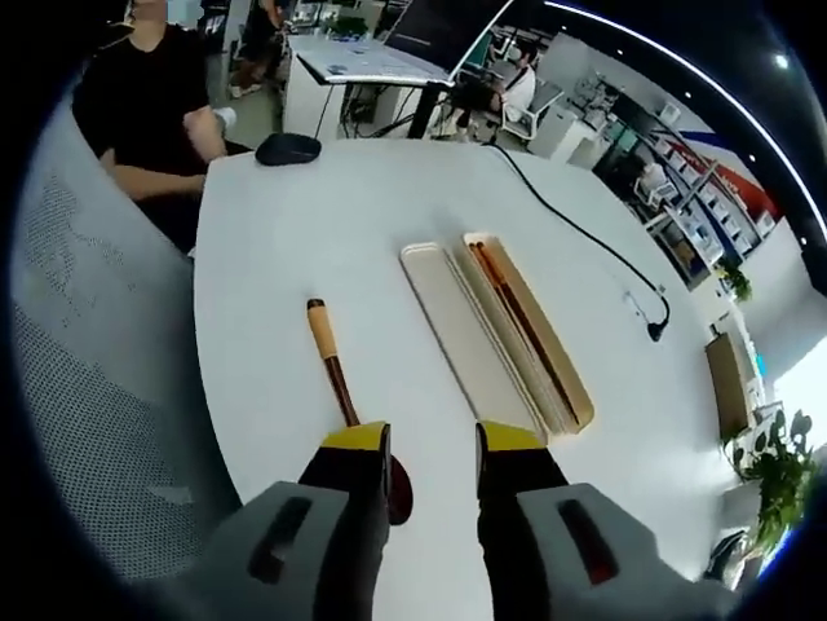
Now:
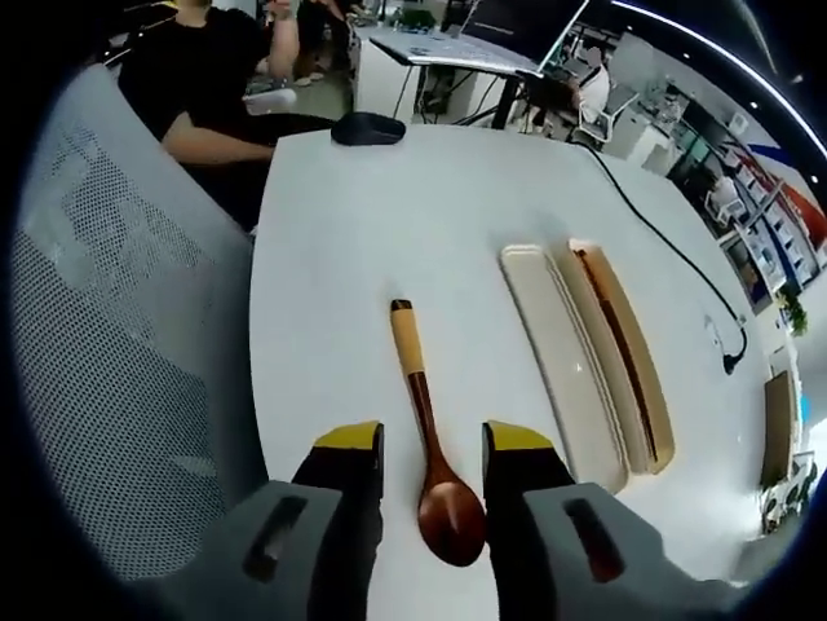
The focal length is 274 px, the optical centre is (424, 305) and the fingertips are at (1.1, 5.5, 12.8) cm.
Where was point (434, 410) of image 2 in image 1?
[350, 388]
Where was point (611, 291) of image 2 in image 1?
[508, 276]
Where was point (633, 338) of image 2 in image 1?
[534, 315]
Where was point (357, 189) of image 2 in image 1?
[277, 206]
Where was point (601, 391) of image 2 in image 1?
[506, 365]
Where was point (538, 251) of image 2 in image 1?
[436, 247]
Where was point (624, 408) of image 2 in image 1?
[532, 378]
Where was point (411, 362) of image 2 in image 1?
[327, 349]
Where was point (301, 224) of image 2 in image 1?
[232, 242]
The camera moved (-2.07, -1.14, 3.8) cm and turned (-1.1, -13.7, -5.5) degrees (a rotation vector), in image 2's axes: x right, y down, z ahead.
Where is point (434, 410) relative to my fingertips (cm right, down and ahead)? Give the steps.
Same point in image 1: (350, 388)
Lens distortion: small
Without the rotation = (350, 388) rotated by (1.1, 13.7, 5.5) degrees = (410, 375)
Shift in y = 375 - 410 = -35 px
Pixels from centre = 375 - 305 = 70 px
Depth = (focal length * move down - pixels from centre * move ahead) / shift = (274 * (-1.14) - 70 * 3.8) / (-35) = (-312.36 - 266) / (-35) = -578.36 / (-35) = 16.5 cm
Right of the camera ≈ 0.7 cm
Down from the camera ≈ 6.7 cm
From the fingertips = (right, down, depth) - fingertips = (0.7, 6.7, 16.5) - (1.1, 5.5, 12.8) = (-0.4, 1.2, 3.7) cm
Would closing now pinch that exact spot? no
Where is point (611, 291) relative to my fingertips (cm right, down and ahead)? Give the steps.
Same point in image 1: (508, 276)
Lens distortion: too large to triangulate
Depth ≈ 22.4 cm
Right of the camera ≈ 18.5 cm
Down from the camera ≈ -1.3 cm
From the fingertips = (right, down, depth) - fingertips = (18.5, -1.3, 22.4) - (1.1, 5.5, 12.8) = (17.4, -6.8, 9.6) cm
Would closing now pinch that exact spot? no
